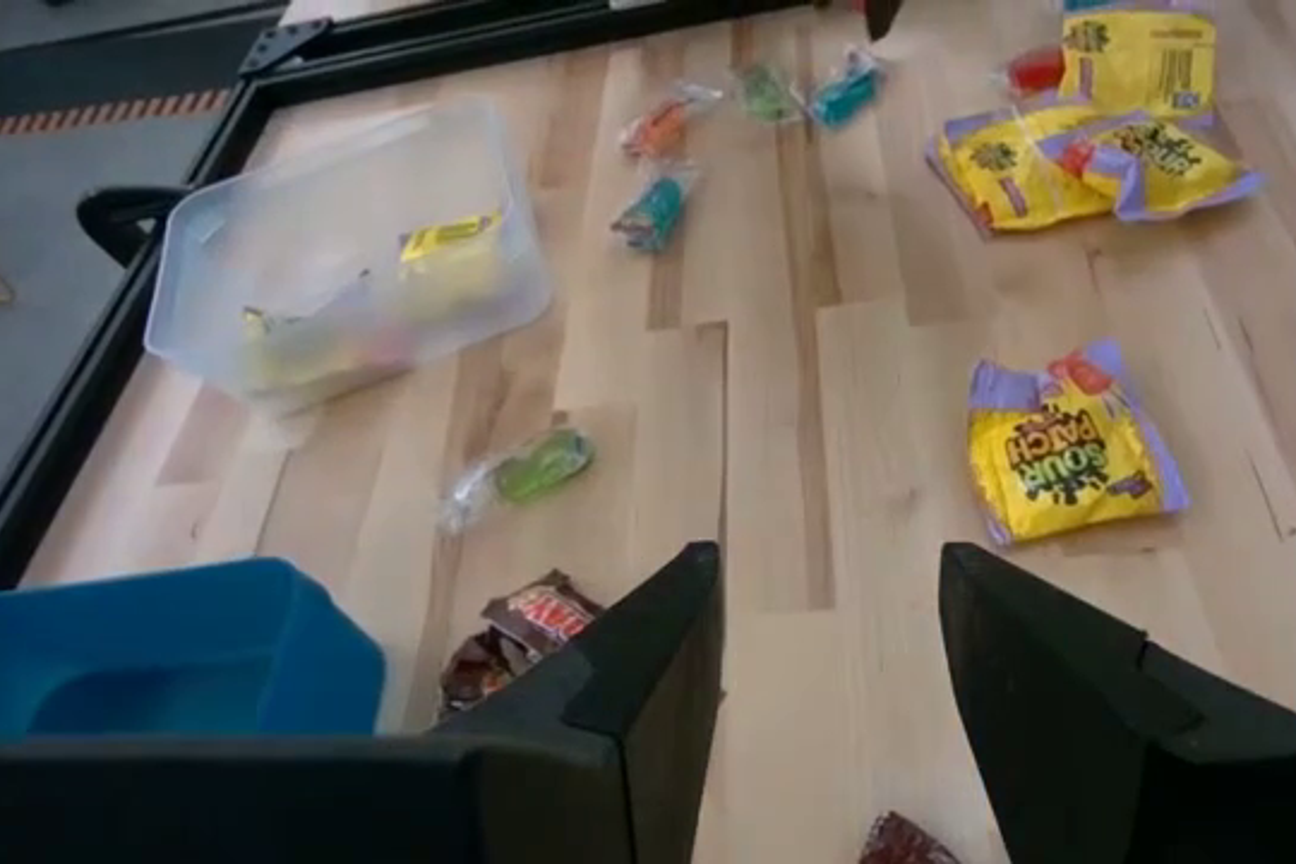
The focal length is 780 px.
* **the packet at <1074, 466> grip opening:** 0.071 metres.
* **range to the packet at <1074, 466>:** 0.295 metres.
